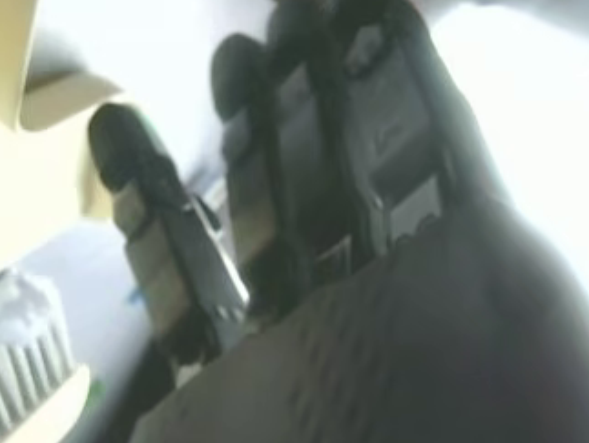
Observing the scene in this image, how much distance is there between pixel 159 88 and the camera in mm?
304

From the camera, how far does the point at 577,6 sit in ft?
1.13

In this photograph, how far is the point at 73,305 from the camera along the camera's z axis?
39.9 centimetres

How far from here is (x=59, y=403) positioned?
1.142 feet

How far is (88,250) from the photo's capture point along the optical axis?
0.36 meters

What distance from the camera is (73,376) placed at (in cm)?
35.7

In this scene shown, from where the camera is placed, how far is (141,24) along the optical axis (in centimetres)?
24.8

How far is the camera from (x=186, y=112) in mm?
356

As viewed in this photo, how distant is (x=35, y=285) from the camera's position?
0.27 metres
